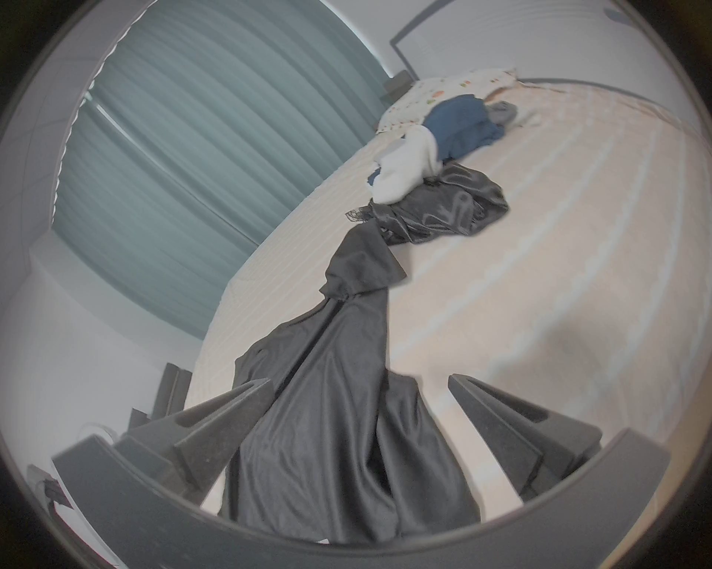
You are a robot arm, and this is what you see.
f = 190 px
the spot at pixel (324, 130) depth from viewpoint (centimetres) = 115.4
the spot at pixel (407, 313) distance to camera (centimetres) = 23.5
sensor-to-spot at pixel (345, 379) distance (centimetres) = 22.8
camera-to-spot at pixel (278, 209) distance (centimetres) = 143.7
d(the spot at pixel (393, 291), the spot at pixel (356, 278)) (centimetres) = 5.6
